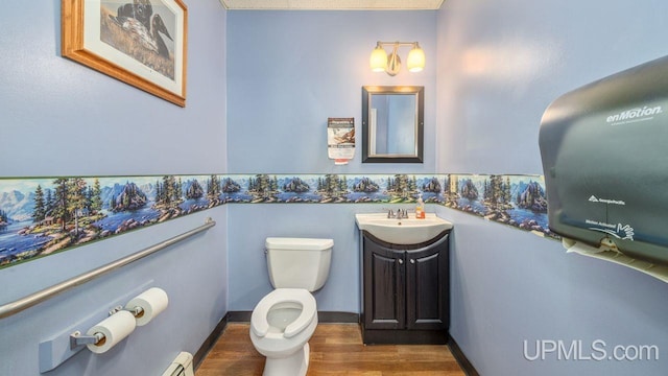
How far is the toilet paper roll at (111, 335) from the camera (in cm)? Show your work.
Edge pixels: (87, 348), (133, 314)
Actual size: about 18.6 cm
Size in the image = sqrt((133 - 87)^2 + (348 - 314)^2) = 57 px
Focal length: about 260 px
Distance from the camera = focal length * actual size / size in the image = 260 * 18.6 / 57 = 84.8 cm
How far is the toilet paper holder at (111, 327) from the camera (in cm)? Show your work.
Edge pixels: (71, 349), (142, 308)
Actual size: about 25.8 cm
Size in the image = sqrt((142 - 71)^2 + (349 - 308)^2) = 82 px
Distance from the camera = focal length * actual size / size in the image = 260 * 25.8 / 82 = 81.8 cm
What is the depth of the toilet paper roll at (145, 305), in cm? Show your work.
Edge pixels: (134, 315), (167, 294)
Actual size: about 15.6 cm
Size in the image = sqrt((167 - 134)^2 + (315 - 294)^2) = 39 px
Distance from the camera = focal length * actual size / size in the image = 260 * 15.6 / 39 = 104.0 cm
